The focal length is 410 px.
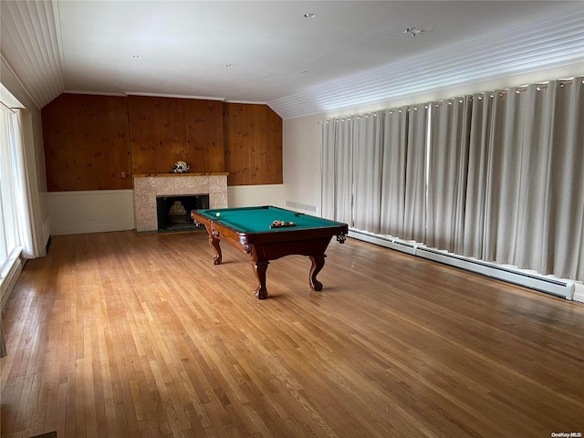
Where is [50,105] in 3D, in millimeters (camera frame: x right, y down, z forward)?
(-4669, -2198, 7863)

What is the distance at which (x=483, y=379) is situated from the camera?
110 inches

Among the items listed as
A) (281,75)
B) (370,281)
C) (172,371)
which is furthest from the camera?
(281,75)

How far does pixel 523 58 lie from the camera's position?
14.6 feet

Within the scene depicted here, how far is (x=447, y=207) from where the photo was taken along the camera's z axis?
18.6ft

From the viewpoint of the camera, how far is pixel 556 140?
14.1ft

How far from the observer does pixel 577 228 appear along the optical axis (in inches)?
165

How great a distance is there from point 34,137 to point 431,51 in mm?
6033

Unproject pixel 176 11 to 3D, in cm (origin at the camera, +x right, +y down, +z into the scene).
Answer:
(-102, -184, 361)

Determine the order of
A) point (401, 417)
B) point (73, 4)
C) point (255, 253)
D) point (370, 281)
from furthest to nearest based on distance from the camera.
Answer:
point (370, 281) > point (255, 253) > point (73, 4) > point (401, 417)

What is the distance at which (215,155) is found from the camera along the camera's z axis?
9.30 meters

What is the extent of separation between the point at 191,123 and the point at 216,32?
494 centimetres

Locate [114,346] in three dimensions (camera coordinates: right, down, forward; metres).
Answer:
(-1.44, 1.03, 3.29)

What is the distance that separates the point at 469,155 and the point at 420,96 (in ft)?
4.65

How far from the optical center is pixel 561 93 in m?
4.24

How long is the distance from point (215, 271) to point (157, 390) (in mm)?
2902

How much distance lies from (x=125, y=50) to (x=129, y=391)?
13.2ft

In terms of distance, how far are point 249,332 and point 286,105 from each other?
680 cm

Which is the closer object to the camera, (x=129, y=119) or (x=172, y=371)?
(x=172, y=371)

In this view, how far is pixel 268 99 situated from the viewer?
30.8 ft

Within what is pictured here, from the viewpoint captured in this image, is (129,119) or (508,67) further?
(129,119)

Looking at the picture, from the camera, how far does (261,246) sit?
4.23 meters

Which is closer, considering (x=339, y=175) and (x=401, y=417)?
(x=401, y=417)
